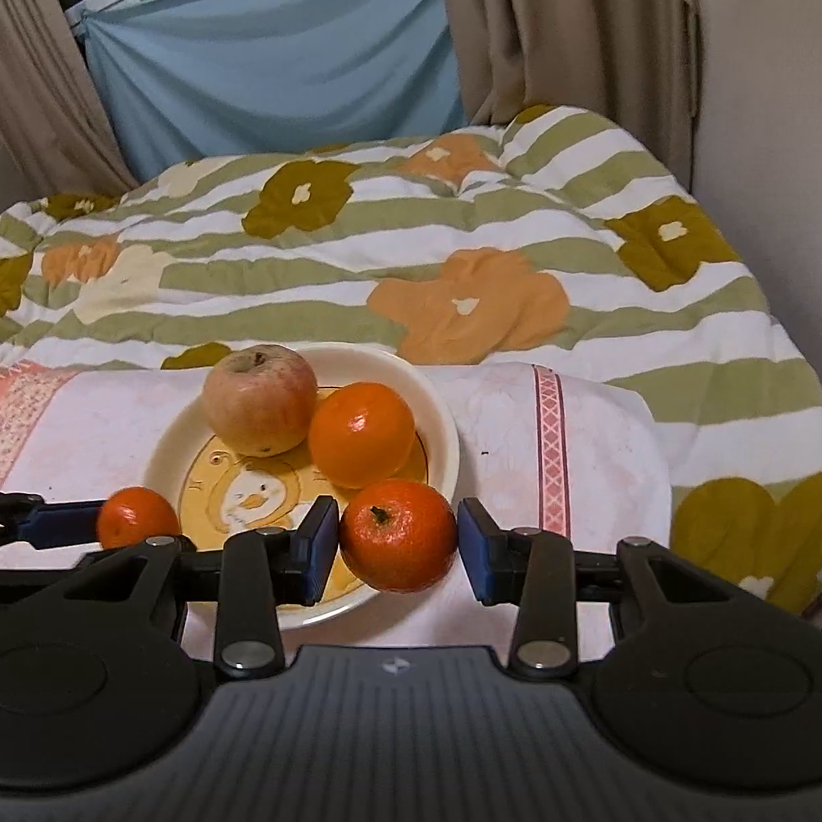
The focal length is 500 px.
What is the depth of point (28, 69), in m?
1.002
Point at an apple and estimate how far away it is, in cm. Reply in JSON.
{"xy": [260, 390], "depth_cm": 27.9}
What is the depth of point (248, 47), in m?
1.186
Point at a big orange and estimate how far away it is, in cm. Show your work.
Location: (362, 432)
Edge pixels: (311, 453), (411, 414)
Size in the image = √((411 − 311)² + (453 − 414)²) = 107 px
Real size ≈ 6.1 cm
Distance from the camera = focal length × real size ÷ size in the image = 500 × 6.1 ÷ 107 = 28.5 cm
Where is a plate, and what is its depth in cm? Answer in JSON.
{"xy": [223, 493], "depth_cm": 30.7}
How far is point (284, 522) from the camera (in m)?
0.285
